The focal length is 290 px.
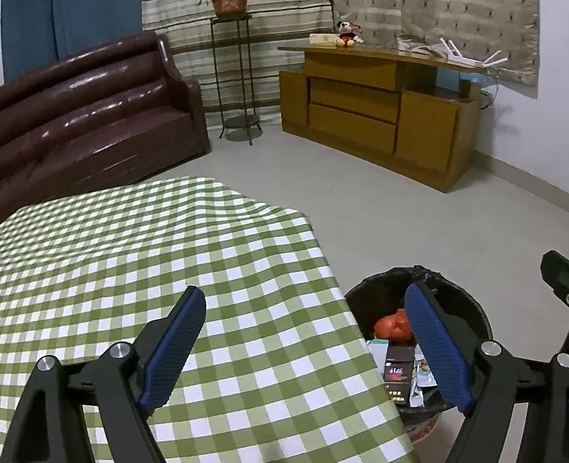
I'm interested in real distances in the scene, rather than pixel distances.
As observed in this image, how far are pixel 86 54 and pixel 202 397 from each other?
2329mm

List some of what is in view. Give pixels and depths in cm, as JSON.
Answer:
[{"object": "plant stand", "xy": [241, 121], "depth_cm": 205.2}, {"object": "green-checked tablecloth", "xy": [109, 263], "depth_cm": 29.4}, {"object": "brown sofa", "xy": [76, 120], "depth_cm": 151.9}, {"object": "wooden cabinet", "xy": [376, 111], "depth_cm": 142.5}]

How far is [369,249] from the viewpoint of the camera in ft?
3.627

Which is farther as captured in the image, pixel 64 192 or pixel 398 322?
pixel 64 192

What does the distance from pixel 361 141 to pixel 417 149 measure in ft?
1.216

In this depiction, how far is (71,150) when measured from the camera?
1408 millimetres

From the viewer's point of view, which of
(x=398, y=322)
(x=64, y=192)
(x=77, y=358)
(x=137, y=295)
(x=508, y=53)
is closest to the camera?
(x=77, y=358)

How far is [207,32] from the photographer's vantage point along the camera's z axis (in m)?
1.829

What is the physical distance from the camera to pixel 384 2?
1.411 m

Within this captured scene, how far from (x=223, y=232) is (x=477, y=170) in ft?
5.931

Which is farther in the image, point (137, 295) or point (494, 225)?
point (494, 225)

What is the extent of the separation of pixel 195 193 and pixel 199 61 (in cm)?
203.3

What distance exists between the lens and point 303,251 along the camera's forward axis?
29.1 cm

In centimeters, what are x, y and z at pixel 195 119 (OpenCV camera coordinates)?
(-58.7, -71.4, 173.5)

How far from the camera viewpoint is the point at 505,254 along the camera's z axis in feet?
3.210

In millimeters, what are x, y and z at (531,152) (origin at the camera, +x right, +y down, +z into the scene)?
(1449, -447, 1220)

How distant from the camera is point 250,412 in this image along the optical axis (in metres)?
0.172

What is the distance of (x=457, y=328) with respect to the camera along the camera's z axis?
0.074 m
